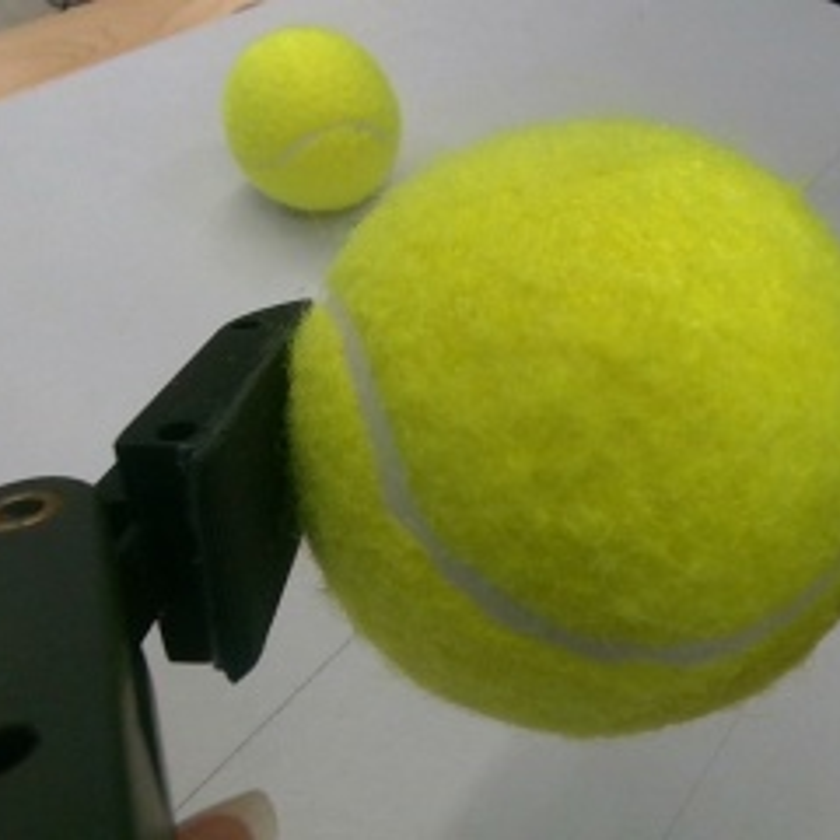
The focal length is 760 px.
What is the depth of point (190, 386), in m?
0.079
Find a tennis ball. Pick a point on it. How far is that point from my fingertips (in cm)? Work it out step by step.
Where the fingertips would meet: at (558, 386), depth ≈ 10.8 cm
Tennis ball: at (309, 110), depth ≈ 26.4 cm
Forward = object depth - fingertip depth = 26.4 - 10.8 = 15.6 cm
Right of the fingertips ≈ -8.0 cm
Down from the fingertips ≈ -10.3 cm
Straight-line distance = √(forward² + right² + down²) = √(15.6² + (-8.0)² + (-10.3)²) = 20.3 cm
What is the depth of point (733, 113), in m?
0.389
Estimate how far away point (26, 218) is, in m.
0.294
